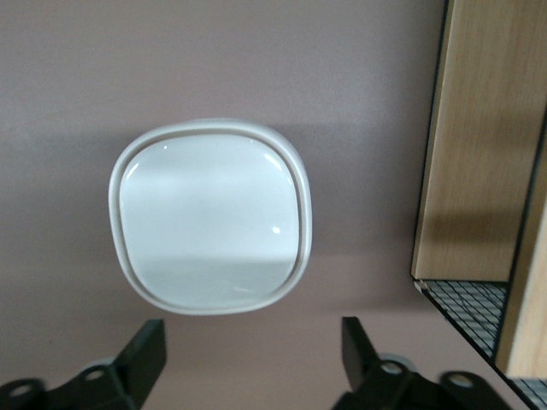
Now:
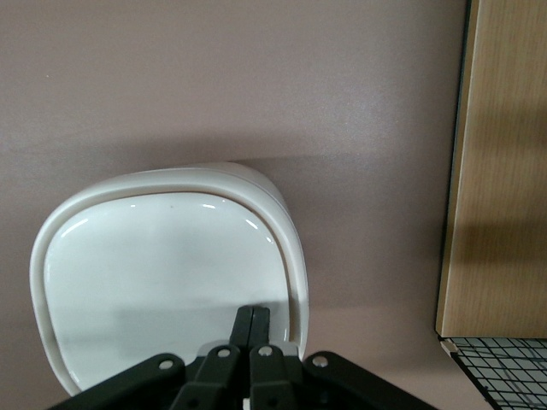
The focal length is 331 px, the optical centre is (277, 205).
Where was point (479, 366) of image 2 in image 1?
[443, 297]
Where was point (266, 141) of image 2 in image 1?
[276, 110]
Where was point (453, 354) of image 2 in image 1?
[423, 290]
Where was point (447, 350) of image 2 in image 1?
[419, 288]
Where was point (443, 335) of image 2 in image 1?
[416, 277]
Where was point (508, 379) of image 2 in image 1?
[464, 306]
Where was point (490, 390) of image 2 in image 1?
[449, 312]
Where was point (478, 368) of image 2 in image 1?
[442, 299]
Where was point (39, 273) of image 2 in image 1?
[115, 192]
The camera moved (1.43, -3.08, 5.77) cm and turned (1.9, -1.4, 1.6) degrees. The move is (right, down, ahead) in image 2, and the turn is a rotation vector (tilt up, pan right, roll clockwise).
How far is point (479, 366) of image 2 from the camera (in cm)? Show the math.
In image 1: (443, 297)
Lens distortion: small
With the camera's turn undone = (443, 297) rotated by (-1.9, 1.4, -1.6) degrees = (458, 305)
Shift in y = 305 - 366 = -61 px
Pixels from centre = 305 - 205 = 100 px
Depth = (focal length * move down - pixels from centre * move ahead) / shift = (331 * (-3.08) - 100 * 5.77) / (-61) = (-1019.48 - 577) / (-61) = -1596.48 / (-61) = 26.2 cm
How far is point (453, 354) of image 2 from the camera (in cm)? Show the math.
In image 1: (423, 290)
Lens distortion: small
With the camera's turn undone = (423, 290) rotated by (-1.9, 1.4, -1.6) degrees = (437, 299)
Shift in y = 299 - 354 = -55 px
Pixels from centre = 299 - 205 = 94 px
Depth = (focal length * move down - pixels from centre * move ahead) / shift = (331 * (-3.08) - 94 * 5.77) / (-55) = (-1019.48 - 542.38) / (-55) = -1561.86 / (-55) = 28.4 cm
